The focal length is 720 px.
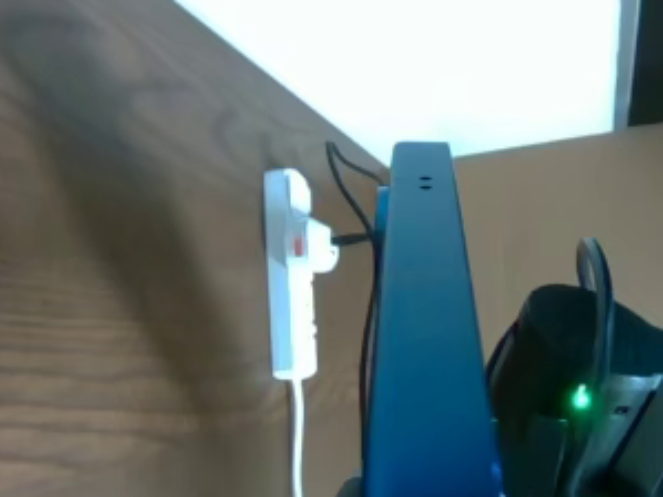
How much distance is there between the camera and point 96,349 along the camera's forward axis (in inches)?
18.49

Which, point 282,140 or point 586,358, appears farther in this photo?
point 282,140

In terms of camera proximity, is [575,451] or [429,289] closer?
[429,289]

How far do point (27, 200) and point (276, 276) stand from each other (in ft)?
1.01

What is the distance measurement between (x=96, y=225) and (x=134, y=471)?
0.16 m

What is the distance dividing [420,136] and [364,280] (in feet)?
0.70

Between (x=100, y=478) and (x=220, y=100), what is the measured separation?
0.35m

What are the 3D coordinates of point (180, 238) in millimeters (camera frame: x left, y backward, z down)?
(116, -578, -7)

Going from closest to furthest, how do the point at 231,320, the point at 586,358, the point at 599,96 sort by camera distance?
1. the point at 586,358
2. the point at 231,320
3. the point at 599,96

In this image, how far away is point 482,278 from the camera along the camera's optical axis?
3.432ft

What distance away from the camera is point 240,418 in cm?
62.9

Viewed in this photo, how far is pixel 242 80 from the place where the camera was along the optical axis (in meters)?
0.72

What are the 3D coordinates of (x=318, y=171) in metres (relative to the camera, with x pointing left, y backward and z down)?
(0.014, -0.886, -0.092)

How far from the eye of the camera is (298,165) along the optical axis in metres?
0.83

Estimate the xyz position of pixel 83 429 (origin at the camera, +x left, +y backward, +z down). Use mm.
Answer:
(149, -449, 110)

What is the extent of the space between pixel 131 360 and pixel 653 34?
2.731ft

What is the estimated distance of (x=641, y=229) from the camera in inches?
38.01

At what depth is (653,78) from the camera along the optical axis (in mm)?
1027

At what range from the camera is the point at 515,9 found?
672 millimetres

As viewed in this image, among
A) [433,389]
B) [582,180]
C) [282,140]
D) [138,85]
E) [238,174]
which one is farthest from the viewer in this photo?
[582,180]

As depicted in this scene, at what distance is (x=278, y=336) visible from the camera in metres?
0.70

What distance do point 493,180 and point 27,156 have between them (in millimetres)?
752

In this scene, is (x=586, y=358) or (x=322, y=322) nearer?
(x=586, y=358)
